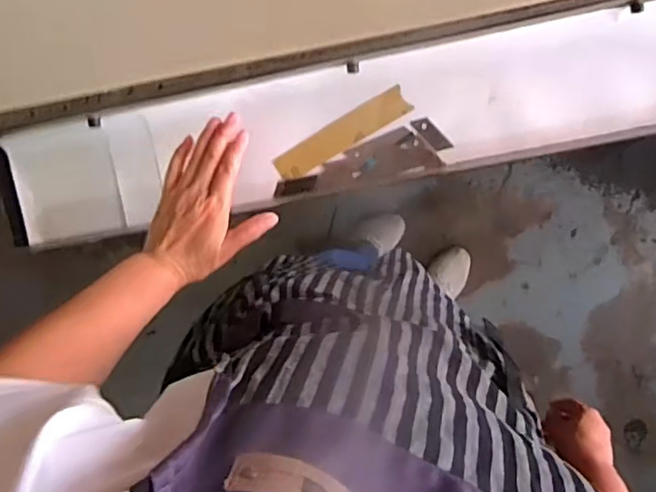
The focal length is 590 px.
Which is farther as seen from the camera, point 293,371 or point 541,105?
point 541,105

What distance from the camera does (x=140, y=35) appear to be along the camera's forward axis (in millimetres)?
782

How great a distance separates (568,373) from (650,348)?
0.198 metres

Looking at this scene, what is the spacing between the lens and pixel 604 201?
1.338 meters

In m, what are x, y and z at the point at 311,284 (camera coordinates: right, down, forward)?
(-0.015, 0.036, 0.565)

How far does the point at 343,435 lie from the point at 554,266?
1200 millimetres

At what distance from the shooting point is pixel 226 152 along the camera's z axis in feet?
1.857

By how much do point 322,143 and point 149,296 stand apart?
0.759ft

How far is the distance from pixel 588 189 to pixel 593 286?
230 mm

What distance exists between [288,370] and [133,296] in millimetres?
249

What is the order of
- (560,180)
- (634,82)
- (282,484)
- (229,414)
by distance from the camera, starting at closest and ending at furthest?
(282,484)
(229,414)
(634,82)
(560,180)

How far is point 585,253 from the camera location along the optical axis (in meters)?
1.359

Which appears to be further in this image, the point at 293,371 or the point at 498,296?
the point at 498,296

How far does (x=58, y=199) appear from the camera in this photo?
2.182ft

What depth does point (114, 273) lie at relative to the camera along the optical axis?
1.736 ft

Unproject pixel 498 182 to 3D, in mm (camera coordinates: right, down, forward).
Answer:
(403, -149, 1360)

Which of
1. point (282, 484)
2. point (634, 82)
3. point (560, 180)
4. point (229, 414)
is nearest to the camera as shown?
point (282, 484)

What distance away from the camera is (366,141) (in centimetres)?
61.4

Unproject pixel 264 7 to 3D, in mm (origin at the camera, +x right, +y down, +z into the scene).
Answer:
(-89, -336, 813)

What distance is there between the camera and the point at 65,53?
2.491 ft

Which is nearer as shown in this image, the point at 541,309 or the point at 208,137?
the point at 208,137

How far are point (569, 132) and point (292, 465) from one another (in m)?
0.461

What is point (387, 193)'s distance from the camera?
1436 millimetres
